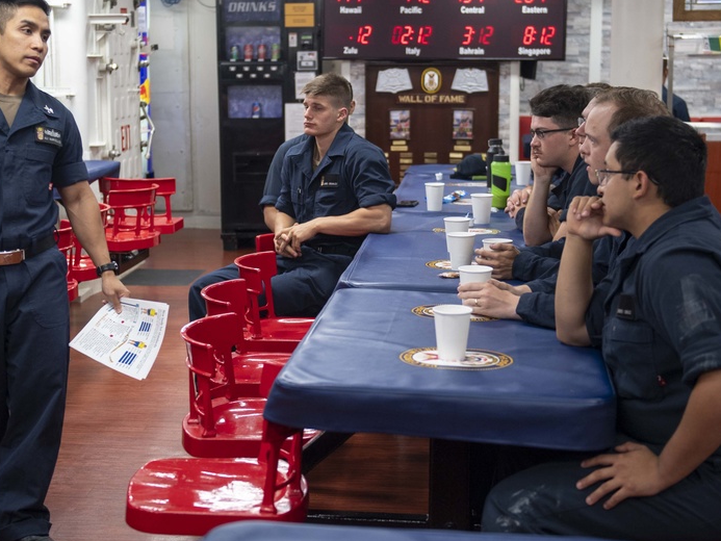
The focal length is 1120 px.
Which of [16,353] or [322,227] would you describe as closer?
[16,353]

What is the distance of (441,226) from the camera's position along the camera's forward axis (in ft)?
16.3

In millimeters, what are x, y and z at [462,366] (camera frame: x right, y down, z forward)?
(227, 214, 2515)

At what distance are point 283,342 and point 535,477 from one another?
1706 mm

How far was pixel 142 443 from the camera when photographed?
4779mm

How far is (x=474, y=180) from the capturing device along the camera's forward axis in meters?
7.07

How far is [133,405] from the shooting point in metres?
5.37

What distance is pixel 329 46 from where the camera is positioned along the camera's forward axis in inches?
381

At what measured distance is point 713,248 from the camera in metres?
2.31

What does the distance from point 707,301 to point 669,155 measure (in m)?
0.38

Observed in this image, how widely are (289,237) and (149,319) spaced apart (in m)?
1.31

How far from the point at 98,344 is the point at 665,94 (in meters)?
6.10

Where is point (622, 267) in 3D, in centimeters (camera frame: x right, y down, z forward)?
(58, -1, 253)

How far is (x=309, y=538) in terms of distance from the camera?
5.28 ft

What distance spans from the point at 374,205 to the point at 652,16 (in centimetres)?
378

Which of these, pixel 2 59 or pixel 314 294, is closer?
pixel 2 59

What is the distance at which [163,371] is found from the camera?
602 cm

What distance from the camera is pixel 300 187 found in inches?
198

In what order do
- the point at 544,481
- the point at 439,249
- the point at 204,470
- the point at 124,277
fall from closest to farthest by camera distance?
the point at 544,481 < the point at 204,470 < the point at 439,249 < the point at 124,277

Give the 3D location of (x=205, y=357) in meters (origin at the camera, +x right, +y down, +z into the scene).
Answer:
(-0.42, 0.23, 3.00)

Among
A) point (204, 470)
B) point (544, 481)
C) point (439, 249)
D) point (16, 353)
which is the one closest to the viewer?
point (544, 481)

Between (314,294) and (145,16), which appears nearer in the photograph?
(314,294)

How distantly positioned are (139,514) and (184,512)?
111mm
